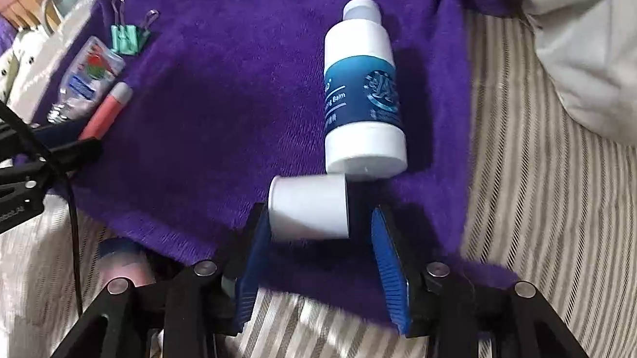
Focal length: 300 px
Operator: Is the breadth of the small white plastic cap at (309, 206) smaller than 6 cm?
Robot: yes
